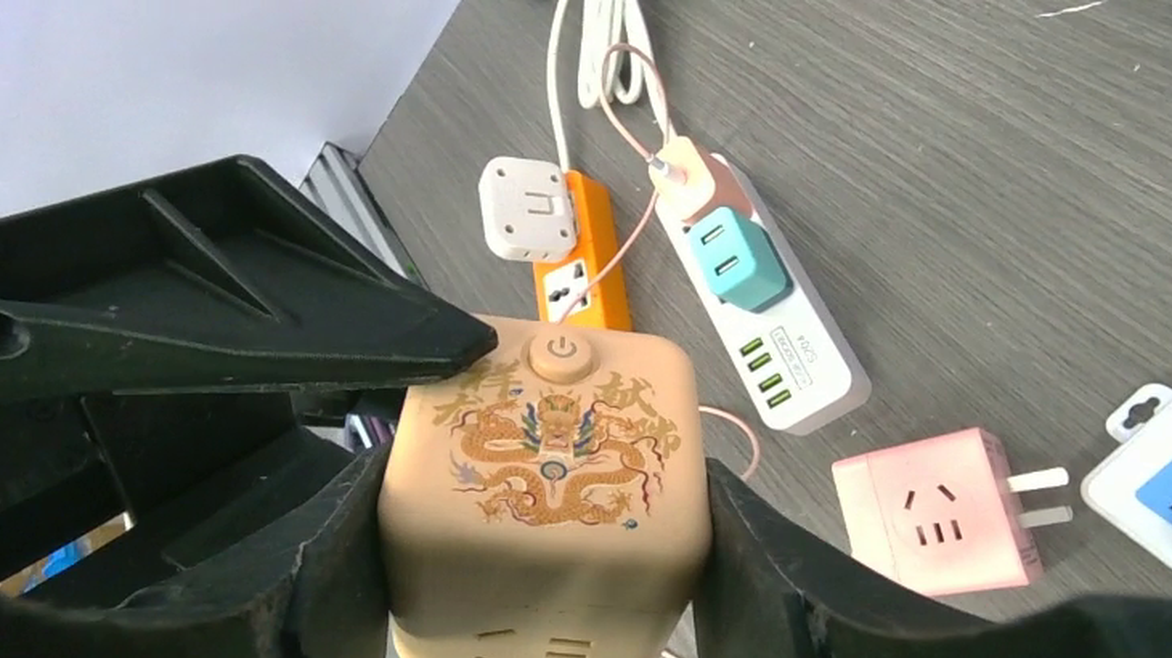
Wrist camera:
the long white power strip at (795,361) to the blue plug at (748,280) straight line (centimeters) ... 5
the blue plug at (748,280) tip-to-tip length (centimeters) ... 5
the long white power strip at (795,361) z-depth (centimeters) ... 34
